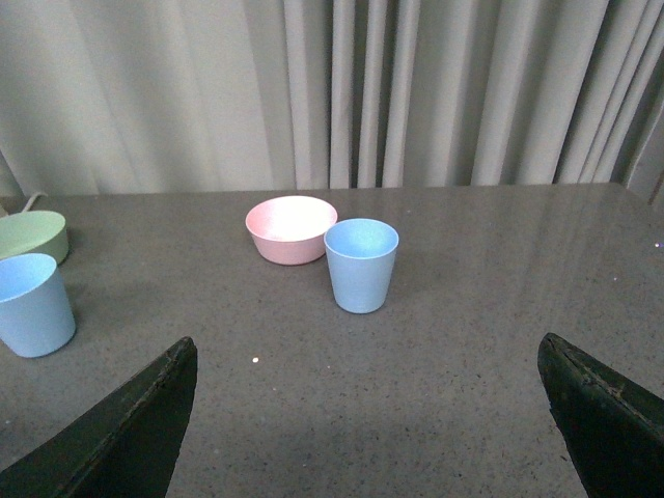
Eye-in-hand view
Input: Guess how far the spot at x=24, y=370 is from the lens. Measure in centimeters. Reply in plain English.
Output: In this image, the depth of the spot at x=24, y=370 is roughly 39.0 centimeters.
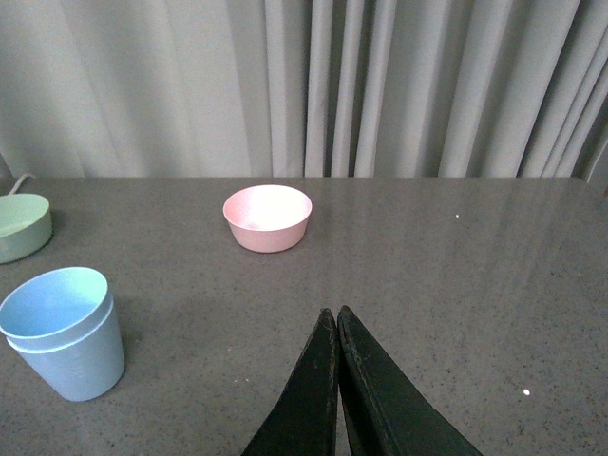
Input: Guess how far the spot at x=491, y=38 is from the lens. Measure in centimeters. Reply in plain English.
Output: In this image, the depth of the spot at x=491, y=38 is roughly 55.1 centimeters.
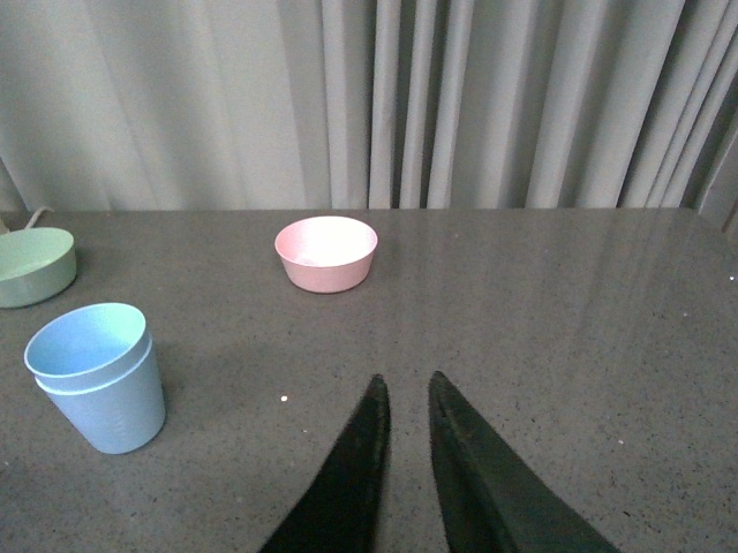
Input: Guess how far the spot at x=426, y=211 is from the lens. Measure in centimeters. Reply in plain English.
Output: In this image, the depth of the spot at x=426, y=211 is roughly 72.2 centimeters.
